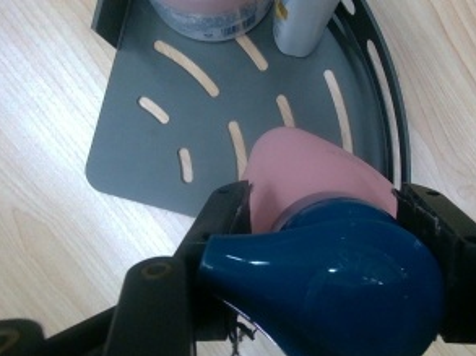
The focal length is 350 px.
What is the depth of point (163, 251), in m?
0.261
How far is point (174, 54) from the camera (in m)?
0.251
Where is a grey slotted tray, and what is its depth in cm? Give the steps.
Pixel: (158, 164)
Edges: (103, 108), (402, 108)
Apparent size = 402 - 103 = 299 px
Real size ≈ 20.8 cm
Depth = focal length * real size / apparent size = 350 * 20.8 / 299 = 24.3 cm
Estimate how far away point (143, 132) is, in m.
0.253
